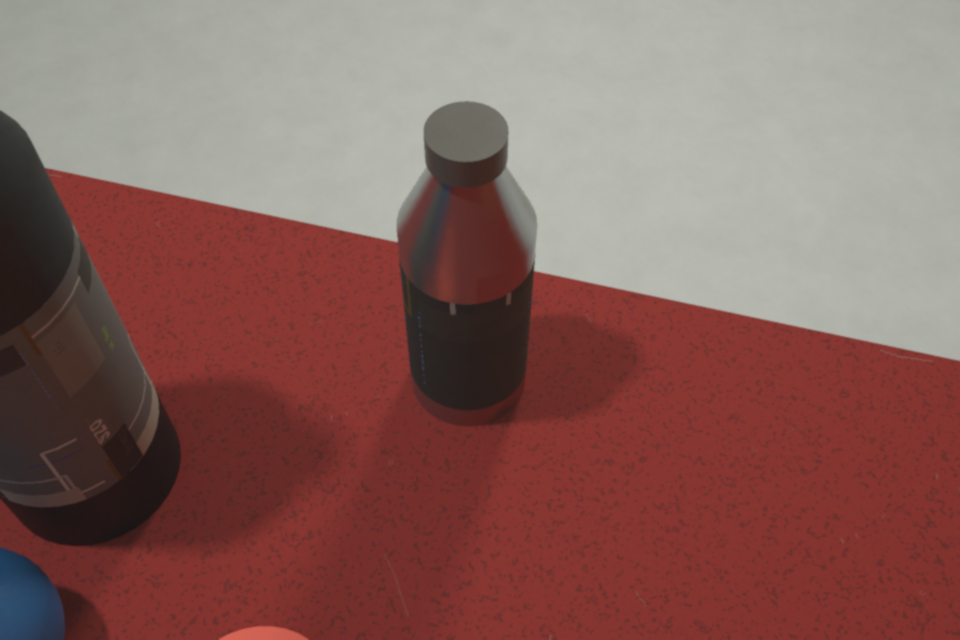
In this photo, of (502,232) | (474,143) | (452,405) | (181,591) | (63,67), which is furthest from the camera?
(63,67)

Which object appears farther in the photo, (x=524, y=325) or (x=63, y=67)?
(x=63, y=67)

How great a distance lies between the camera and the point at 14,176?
29.8 centimetres

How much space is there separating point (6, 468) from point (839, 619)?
335mm

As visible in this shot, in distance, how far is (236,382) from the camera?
0.482 m

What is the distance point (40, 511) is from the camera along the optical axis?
0.405 meters

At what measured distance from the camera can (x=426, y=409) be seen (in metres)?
0.472

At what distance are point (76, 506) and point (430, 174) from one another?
0.197 m

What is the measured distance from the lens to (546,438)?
1.527ft

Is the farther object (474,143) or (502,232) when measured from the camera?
(502,232)

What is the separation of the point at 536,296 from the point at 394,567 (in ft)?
0.519

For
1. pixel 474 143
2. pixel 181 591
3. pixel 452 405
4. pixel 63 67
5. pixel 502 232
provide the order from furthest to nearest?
pixel 63 67 → pixel 452 405 → pixel 181 591 → pixel 502 232 → pixel 474 143

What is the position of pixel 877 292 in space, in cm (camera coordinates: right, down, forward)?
(54.5, -3.8, 137.9)

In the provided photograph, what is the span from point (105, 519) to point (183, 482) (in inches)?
1.58

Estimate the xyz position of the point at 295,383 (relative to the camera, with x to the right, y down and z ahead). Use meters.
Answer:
(-0.088, 0.030, 0.482)

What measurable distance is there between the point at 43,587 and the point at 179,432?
0.340ft

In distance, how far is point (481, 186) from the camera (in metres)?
0.359

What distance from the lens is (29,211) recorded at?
30.4 cm

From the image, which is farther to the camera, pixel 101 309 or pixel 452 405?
pixel 452 405

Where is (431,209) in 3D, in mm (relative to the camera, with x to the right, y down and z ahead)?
(-18, -40, 368)

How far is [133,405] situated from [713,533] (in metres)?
0.249

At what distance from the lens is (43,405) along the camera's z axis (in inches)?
13.77

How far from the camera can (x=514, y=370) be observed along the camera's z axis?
44.6 cm
